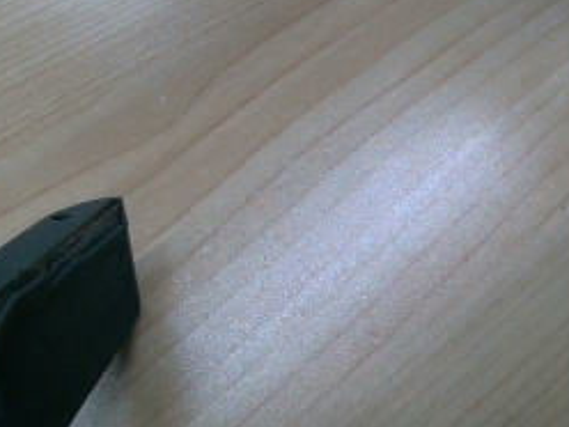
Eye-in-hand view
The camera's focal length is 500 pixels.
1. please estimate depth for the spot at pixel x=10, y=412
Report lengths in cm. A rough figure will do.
About 6 centimeters
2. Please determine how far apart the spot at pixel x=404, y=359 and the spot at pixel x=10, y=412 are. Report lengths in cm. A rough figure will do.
About 6 centimeters
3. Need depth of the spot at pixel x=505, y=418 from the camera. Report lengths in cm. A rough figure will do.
About 9 centimeters
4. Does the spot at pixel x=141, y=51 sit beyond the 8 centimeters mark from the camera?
Yes
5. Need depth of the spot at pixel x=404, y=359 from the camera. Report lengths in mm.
About 92 millimeters
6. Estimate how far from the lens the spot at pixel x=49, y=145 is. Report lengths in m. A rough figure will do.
About 0.12 meters
